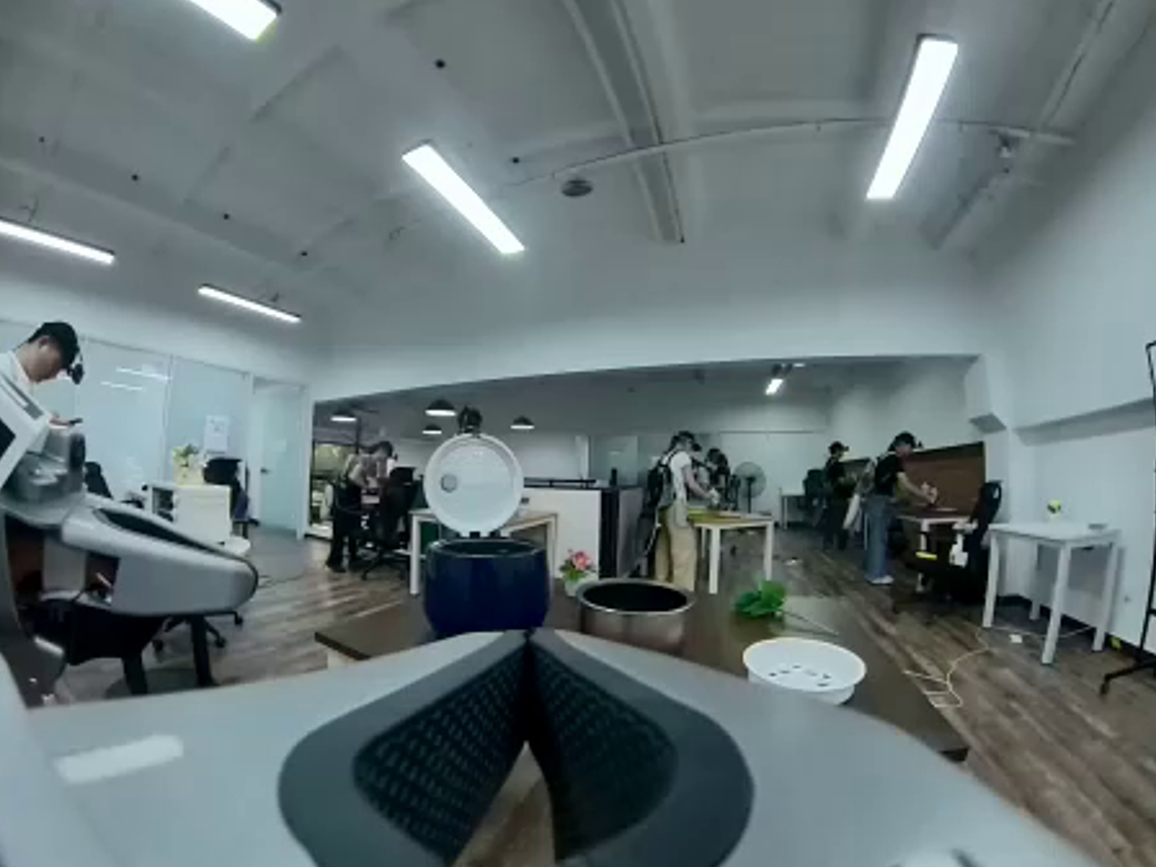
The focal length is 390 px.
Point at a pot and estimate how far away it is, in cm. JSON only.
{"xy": [481, 581], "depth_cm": 74.6}
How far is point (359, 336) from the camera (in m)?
5.20
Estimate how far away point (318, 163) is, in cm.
272.6
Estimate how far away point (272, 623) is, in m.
2.28
